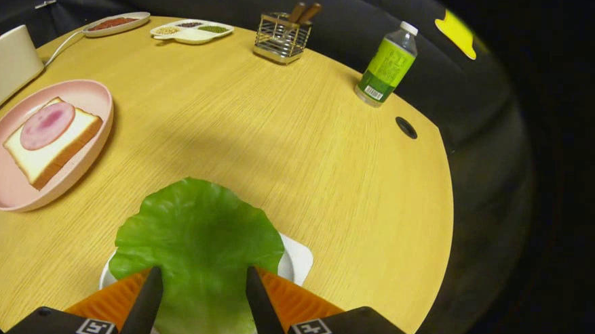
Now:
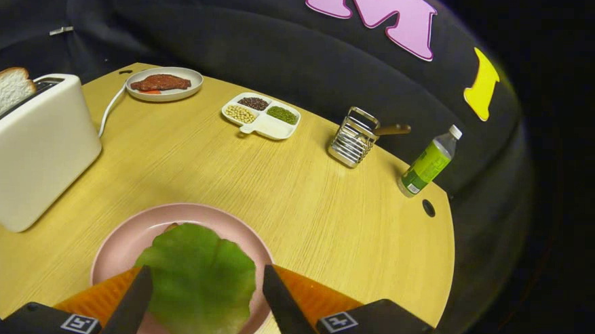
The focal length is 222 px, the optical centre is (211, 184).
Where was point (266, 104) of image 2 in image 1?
[200, 24]
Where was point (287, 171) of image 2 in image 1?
[191, 64]
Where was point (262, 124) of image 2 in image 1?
[184, 35]
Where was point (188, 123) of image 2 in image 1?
[120, 45]
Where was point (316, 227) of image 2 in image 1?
[201, 104]
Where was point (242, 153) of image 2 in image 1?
[152, 56]
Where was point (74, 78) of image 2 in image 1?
[24, 26]
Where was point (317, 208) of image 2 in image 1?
[211, 89]
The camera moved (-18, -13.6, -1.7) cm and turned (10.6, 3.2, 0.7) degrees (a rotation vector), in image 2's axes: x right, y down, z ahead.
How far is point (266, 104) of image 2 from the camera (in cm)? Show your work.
In image 1: (200, 24)
Lens distortion: too large to triangulate
Estimated depth ≈ 48.0 cm
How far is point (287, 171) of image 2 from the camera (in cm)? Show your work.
In image 1: (191, 64)
Lens distortion: too large to triangulate
Estimated depth ≈ 35.8 cm
